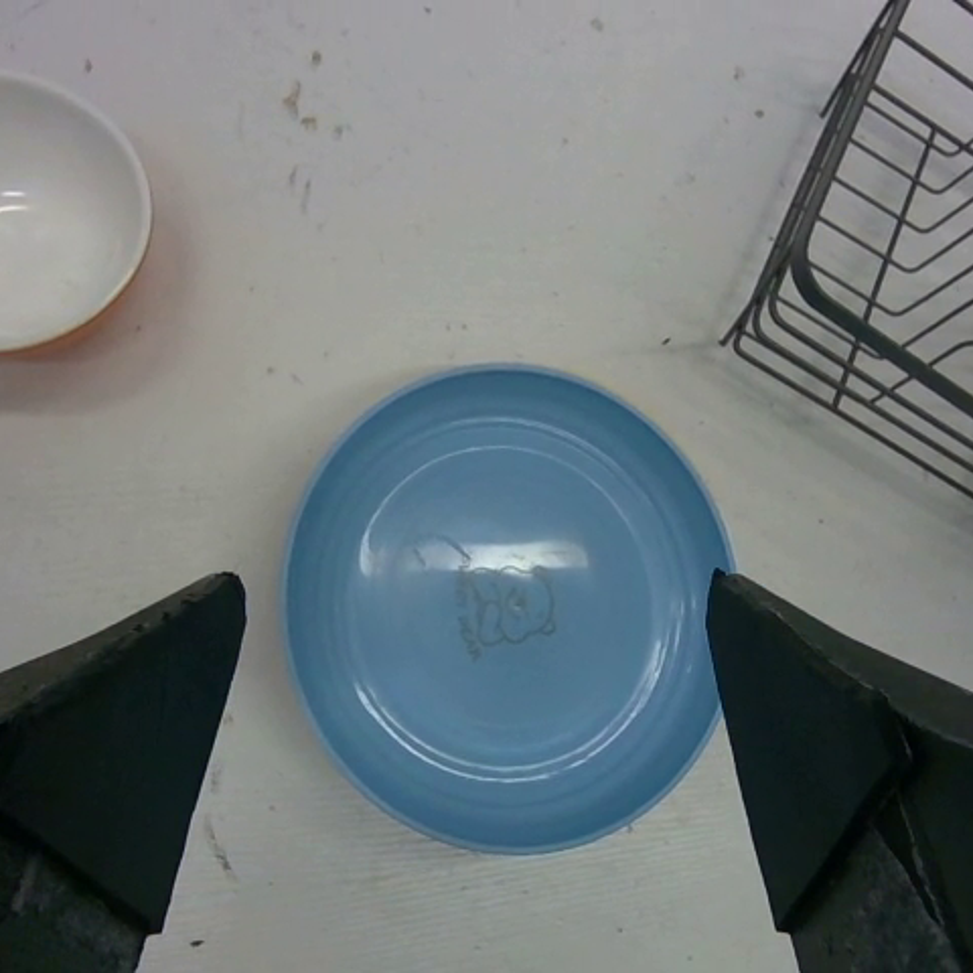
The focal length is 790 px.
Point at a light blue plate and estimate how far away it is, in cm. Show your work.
Location: (505, 552)
Opposite edges: (484, 848), (524, 367)
Size in the image = sqrt((524 - 484)^2 + (848 - 367)^2) = 483 px
True size: about 19.7 cm
Distance from the camera = focal length * true size / size in the image = 790 * 19.7 / 483 = 32.2 cm
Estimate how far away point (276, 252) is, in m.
0.372
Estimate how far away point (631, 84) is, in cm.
44.4
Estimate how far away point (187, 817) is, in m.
0.125
